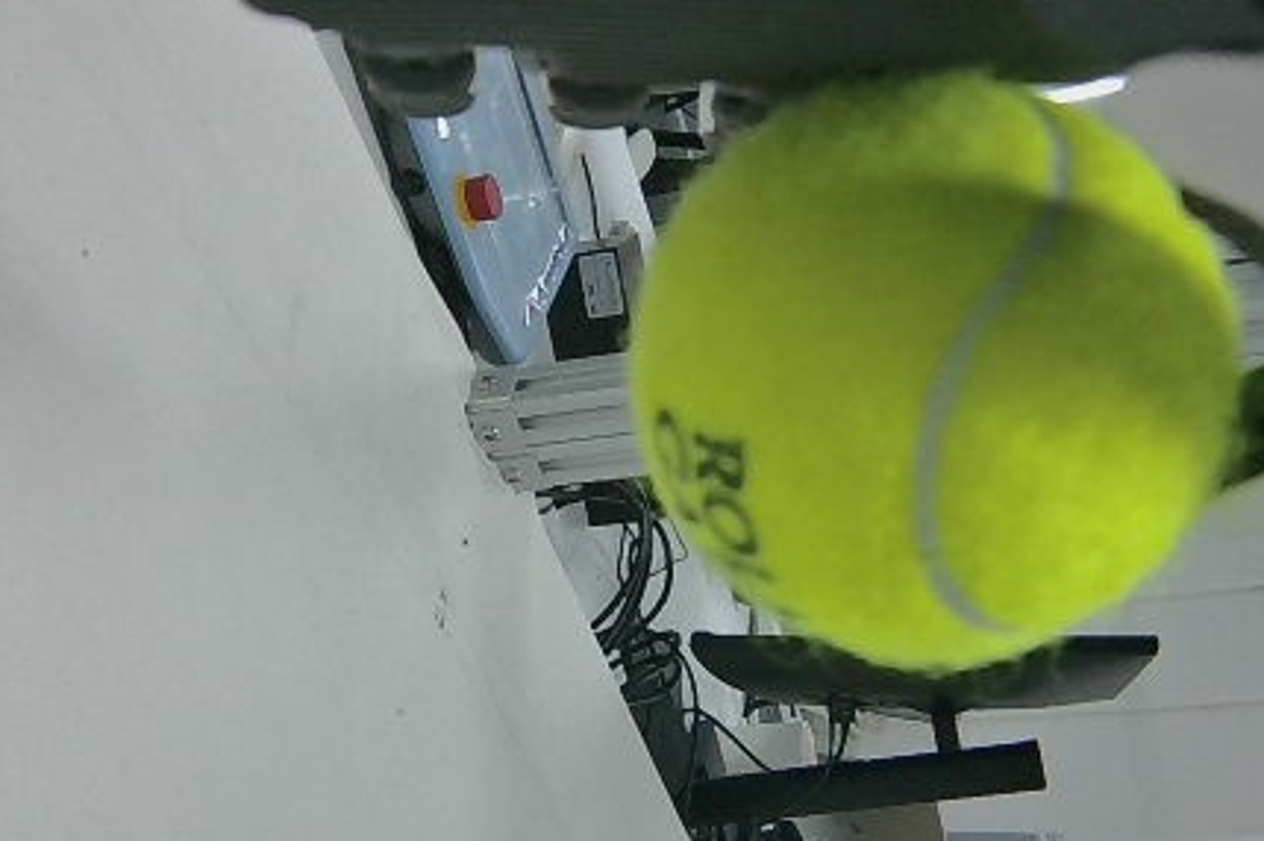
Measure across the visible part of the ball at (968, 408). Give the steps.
Actual size ≈ 6.6 cm
Opposite edges: (745, 140), (1125, 596)
Apparent size = √((1125 - 745)² + (596 - 140)²) = 594 px
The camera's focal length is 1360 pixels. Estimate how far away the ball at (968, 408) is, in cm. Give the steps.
Distance from the camera = focal length · actual size / apparent size = 1360 · 6.6 / 594 = 15.1 cm
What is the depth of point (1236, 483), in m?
0.18
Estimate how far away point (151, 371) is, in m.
0.41
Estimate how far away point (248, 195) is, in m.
0.48
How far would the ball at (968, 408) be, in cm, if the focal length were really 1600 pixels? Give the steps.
Distance from the camera = focal length · actual size / apparent size = 1600 · 6.6 / 594 = 17.8 cm
